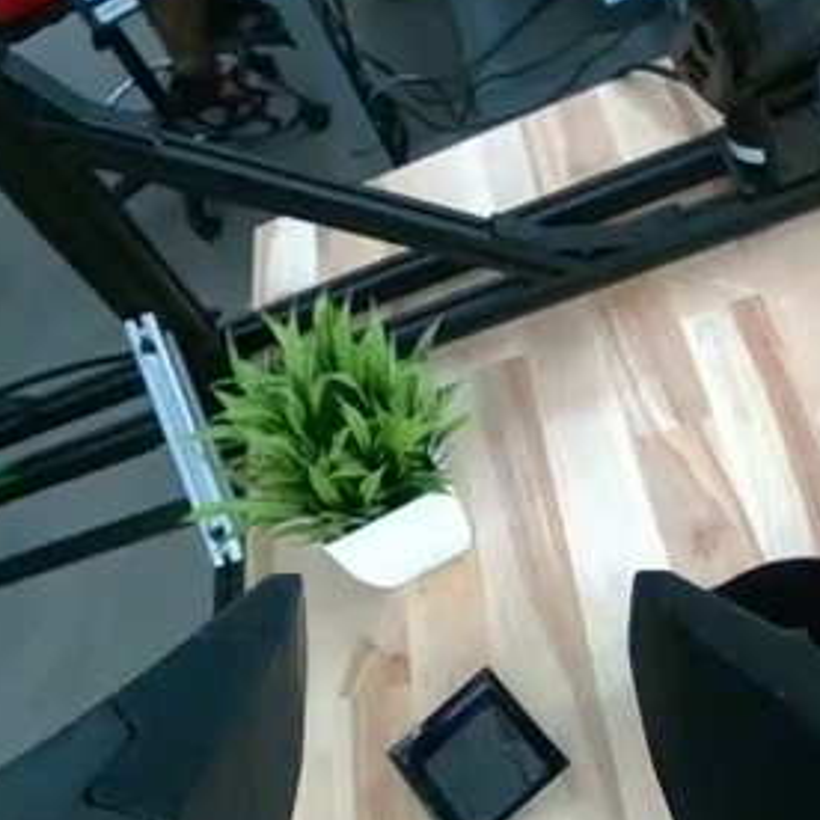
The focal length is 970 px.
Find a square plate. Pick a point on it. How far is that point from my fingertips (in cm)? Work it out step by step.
Where the fingertips would meet: pixel (492, 625), depth ≈ 10.9 cm
Square plate: pixel (479, 759), depth ≈ 43.2 cm
Ahead = object depth - fingertip depth = 43.2 - 10.9 = 32.3 cm
Right of the fingertips ≈ 2.6 cm
Down from the fingertips ≈ 11.5 cm
Total distance = sqrt(ahead^2 + right^2 + down^2) = sqrt(32.3^2 + 2.6^2 + 11.5^2) = 34.4 cm
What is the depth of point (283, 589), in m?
0.101
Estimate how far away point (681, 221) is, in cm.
54.9
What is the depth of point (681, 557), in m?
0.457
